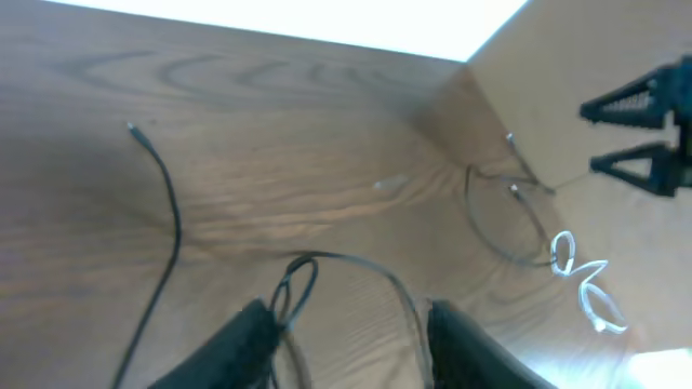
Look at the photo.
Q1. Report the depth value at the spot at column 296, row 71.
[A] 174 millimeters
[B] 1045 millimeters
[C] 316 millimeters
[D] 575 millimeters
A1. [D]

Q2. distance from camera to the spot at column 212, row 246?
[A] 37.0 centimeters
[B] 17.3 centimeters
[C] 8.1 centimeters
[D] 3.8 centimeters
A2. [A]

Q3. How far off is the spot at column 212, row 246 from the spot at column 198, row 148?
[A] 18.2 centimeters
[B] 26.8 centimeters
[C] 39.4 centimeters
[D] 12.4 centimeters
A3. [D]

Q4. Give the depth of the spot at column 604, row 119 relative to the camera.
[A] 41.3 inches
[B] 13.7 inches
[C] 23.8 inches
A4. [B]

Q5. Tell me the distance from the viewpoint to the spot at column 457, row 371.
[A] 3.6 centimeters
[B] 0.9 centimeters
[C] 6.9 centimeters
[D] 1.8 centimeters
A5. [C]

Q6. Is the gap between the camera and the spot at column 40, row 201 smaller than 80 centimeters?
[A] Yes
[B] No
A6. [A]

